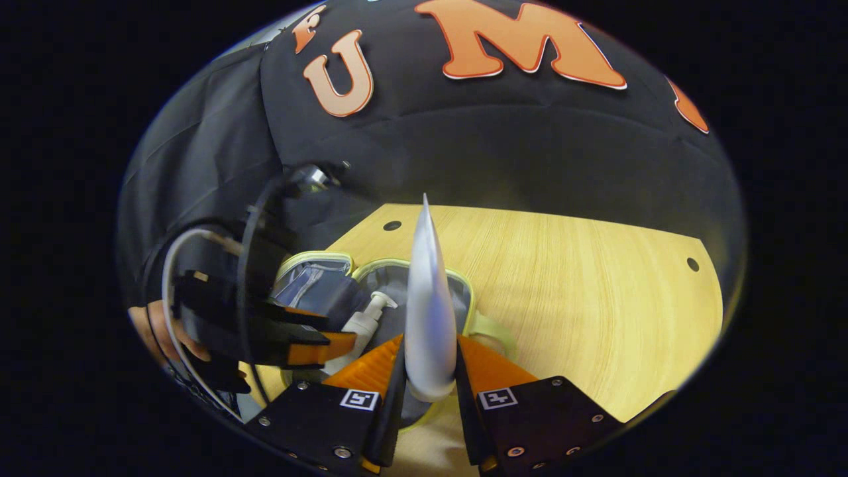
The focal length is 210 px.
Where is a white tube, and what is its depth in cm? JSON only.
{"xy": [431, 320], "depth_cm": 10.2}
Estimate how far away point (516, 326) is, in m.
0.271
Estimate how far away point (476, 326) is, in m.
0.261
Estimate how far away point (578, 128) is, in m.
0.265
